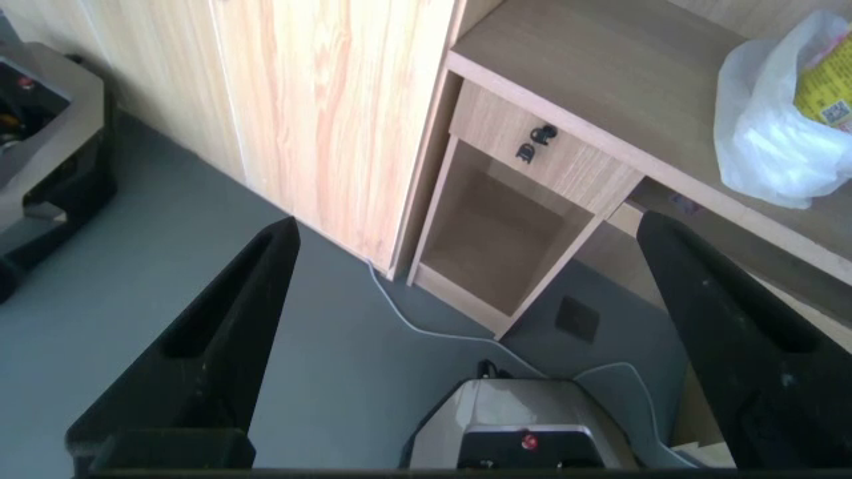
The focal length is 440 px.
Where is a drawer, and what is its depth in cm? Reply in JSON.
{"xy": [569, 166], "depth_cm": 61.2}
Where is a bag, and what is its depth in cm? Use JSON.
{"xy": [782, 153], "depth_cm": 47.5}
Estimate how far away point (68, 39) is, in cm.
101.2
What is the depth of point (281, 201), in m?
1.028
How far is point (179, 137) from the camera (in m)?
1.069
